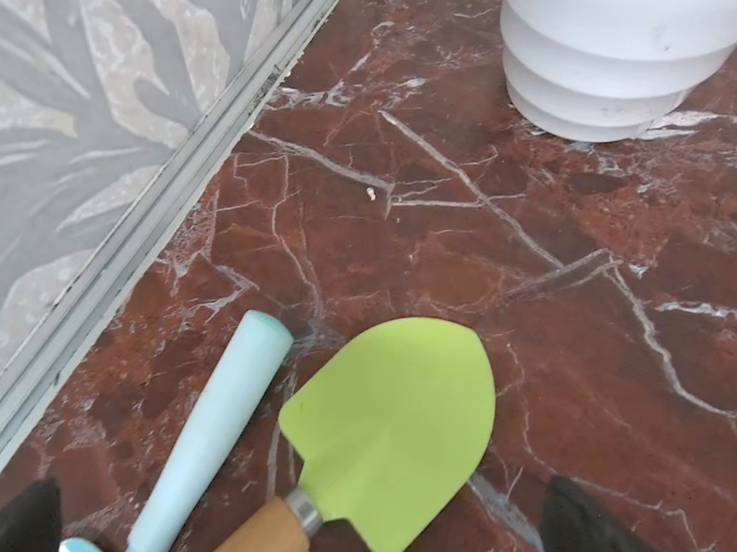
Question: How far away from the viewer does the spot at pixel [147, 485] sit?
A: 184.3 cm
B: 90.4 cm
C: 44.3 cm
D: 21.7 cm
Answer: D

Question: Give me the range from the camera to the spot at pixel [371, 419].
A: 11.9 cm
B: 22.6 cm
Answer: B

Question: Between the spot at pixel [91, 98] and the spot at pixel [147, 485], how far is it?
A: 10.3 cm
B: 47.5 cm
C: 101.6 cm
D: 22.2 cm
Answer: D

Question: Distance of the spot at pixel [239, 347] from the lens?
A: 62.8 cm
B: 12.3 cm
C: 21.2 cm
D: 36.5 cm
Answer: C

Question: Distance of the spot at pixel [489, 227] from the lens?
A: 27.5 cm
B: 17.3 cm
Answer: A

